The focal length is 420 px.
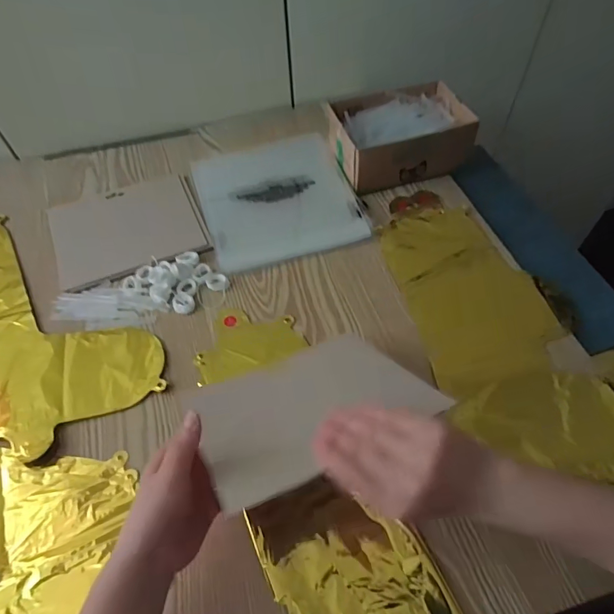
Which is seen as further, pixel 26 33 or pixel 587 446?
pixel 26 33

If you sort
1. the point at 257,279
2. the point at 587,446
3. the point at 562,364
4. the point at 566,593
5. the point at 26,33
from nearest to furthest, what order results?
the point at 566,593 → the point at 587,446 → the point at 562,364 → the point at 257,279 → the point at 26,33

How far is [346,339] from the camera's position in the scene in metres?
0.443

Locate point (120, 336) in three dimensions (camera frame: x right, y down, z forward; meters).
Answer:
(-0.224, 0.039, 0.509)

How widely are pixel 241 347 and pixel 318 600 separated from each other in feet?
0.907

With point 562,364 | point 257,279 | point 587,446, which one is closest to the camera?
point 587,446

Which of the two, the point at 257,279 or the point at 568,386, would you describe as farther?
the point at 257,279

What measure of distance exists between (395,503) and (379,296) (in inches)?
12.30

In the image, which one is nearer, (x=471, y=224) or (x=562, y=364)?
(x=562, y=364)

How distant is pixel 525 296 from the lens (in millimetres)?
510

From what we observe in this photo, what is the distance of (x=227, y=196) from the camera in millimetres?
646

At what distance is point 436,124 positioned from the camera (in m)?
0.649

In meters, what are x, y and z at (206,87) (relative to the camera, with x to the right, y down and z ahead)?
(-0.155, -0.332, 0.720)

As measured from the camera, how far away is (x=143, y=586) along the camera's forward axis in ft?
0.854

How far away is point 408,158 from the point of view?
0.649 m

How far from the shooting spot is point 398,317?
50.3cm

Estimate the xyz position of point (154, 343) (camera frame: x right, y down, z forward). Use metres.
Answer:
(-0.180, 0.047, 0.498)

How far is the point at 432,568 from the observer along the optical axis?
335 millimetres

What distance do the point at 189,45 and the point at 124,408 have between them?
0.544 m

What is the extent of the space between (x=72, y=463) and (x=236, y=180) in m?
0.449

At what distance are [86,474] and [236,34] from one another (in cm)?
65.3

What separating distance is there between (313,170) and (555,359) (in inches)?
16.76

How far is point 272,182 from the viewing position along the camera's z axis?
66.2 centimetres
